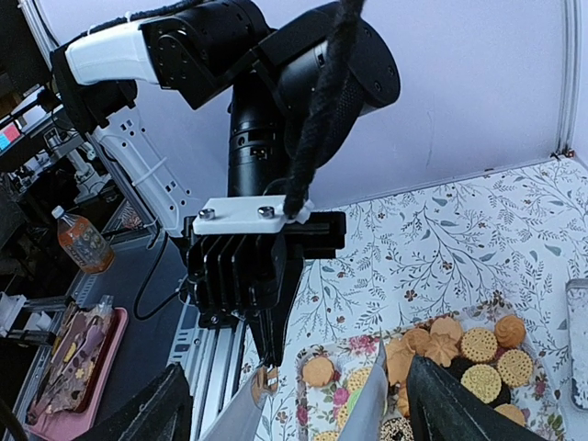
Sideways bump of the golden cookie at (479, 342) with the gripper: trailing edge is right or left, camera view? Return JSON.
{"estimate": "left"}

Which word, right or left, makes 'the golden cookie is not to the ___ of the gripper' true from the camera's view? Return JSON.
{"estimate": "left"}

